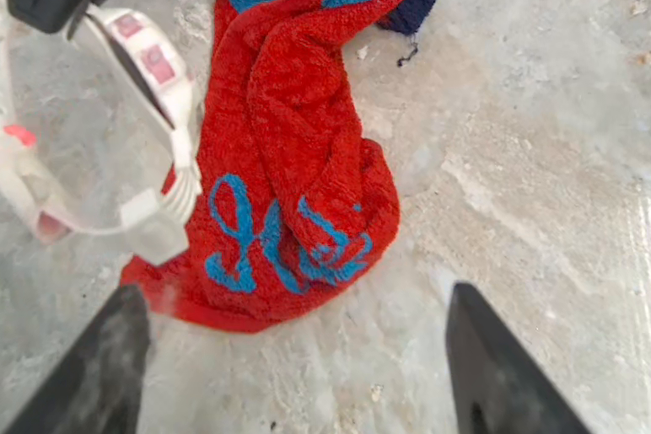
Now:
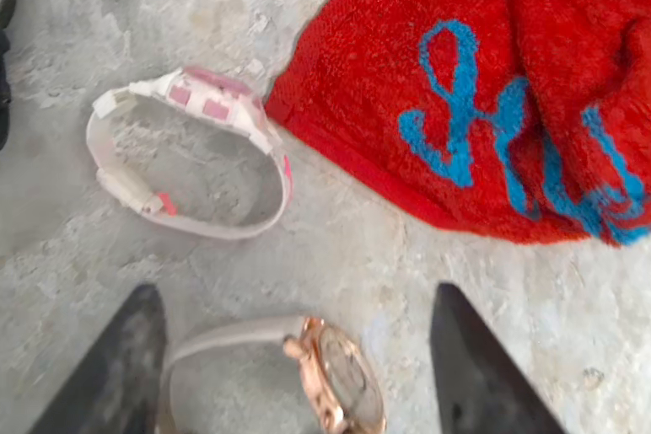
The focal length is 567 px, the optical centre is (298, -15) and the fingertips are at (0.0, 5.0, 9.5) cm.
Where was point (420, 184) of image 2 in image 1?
[229, 305]
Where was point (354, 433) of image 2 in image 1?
out of view
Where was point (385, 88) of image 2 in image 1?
[194, 244]
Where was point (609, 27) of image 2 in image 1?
[319, 141]
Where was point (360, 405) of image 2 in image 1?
out of view
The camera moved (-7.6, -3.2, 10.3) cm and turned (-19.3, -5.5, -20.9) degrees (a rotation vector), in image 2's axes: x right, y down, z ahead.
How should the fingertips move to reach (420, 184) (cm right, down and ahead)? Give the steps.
Same point in image 1: (229, 305)
Lens distortion: small
Without the rotation = (229, 305) rotated by (19.3, 5.5, 20.9) degrees = (223, 58)
Disparity in x = 223 - 420 = -197 px
Pixels from centre = 223 - 298 = -75 px
Depth = (focal length * move right - pixels from centre * move ahead) / disparity = (567 * (-7.6) - (-75) * 10.3) / (-197) = (-4309.2 - (-772.5)) / (-197) = -3536.7 / (-197) = 18.0 cm
Right of the camera: about 3.9 cm
Down from the camera: about 5.9 cm
From the fingertips = (right, down, depth) - fingertips = (3.9, 5.9, 18.0) - (0.0, 5.0, 9.5) = (3.9, 0.9, 8.5) cm
Between the fingers? no
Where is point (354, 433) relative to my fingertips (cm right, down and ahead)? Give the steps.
Same point in image 1: out of view, so can't triangulate
Depth by eye: about 15.1 cm
Right of the camera: about 1.5 cm
Down from the camera: about 11.2 cm
From the fingertips = (right, down, depth) - fingertips = (1.5, 11.2, 15.1) - (0.0, 5.0, 9.5) = (1.5, 6.2, 5.6) cm
Between the fingers? no
